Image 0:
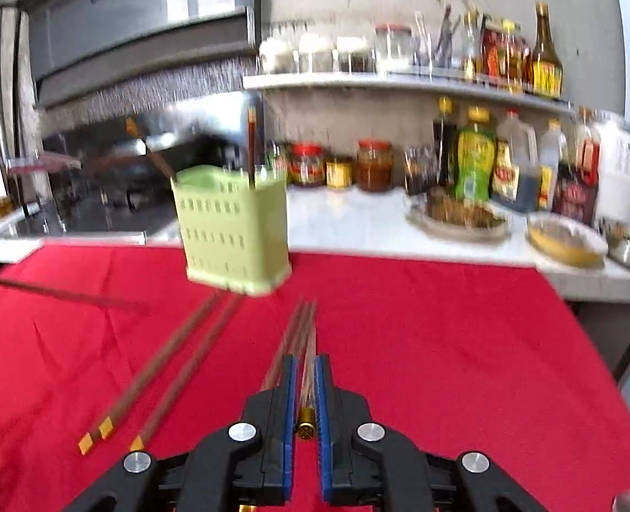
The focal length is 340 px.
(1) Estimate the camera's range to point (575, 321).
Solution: 337 mm
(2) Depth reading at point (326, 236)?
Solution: 588 mm
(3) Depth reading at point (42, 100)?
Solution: 857 mm
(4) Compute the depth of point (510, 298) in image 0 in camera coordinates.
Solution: 395 mm
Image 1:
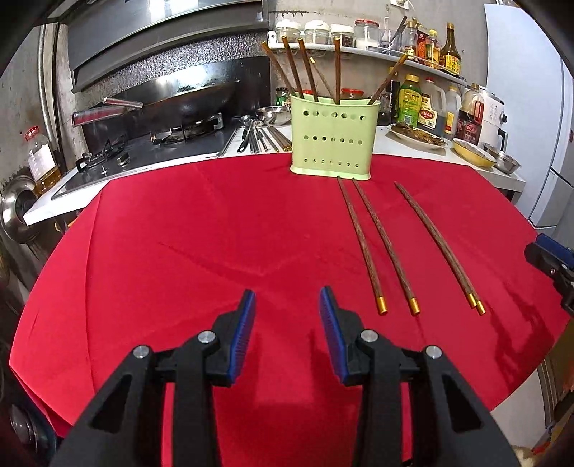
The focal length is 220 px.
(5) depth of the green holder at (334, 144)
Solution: 322 mm
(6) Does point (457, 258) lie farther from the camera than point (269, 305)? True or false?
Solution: true
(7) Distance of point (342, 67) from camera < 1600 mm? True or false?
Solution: true
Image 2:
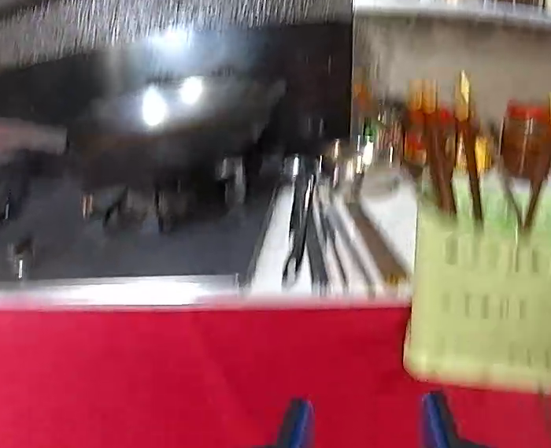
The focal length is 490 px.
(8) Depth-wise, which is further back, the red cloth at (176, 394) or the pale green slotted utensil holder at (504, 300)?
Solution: the red cloth
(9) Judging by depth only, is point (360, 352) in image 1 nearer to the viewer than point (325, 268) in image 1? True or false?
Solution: true
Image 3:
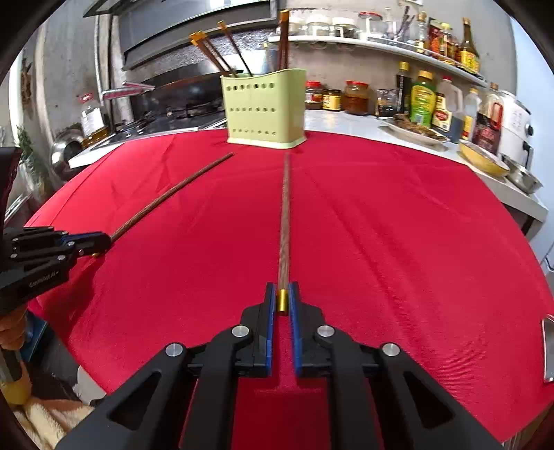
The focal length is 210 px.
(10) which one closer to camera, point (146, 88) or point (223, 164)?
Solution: point (223, 164)
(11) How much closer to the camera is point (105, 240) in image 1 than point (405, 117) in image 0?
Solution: 554 mm
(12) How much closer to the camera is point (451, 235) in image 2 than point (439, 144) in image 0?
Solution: 476 mm
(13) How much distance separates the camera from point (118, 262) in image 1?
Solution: 223 mm
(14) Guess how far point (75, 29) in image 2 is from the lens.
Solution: 802 mm
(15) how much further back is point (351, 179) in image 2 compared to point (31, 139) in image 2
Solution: 223 mm
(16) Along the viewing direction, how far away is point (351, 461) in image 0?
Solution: 63 mm
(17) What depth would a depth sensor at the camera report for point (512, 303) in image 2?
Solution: 308 mm
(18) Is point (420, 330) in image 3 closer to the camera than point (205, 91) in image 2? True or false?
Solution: true
